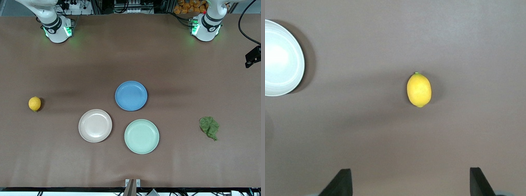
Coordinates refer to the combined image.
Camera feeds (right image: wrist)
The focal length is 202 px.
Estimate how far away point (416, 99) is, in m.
0.515
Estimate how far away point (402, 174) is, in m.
0.640
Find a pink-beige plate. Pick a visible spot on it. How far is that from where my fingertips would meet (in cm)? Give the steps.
Where the fingertips would meet: pixel (411, 170), depth: about 16.4 cm
Pink-beige plate: pixel (275, 57), depth: about 53.8 cm
Ahead = object depth - fingertip depth = 53.8 - 16.4 = 37.4 cm
Right of the fingertips: about -39.2 cm
Down from the fingertips: about -16.7 cm
Distance = sqrt(ahead^2 + right^2 + down^2) = sqrt(37.4^2 + (-39.2)^2 + (-16.7)^2) = 56.7 cm
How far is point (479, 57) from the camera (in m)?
0.545
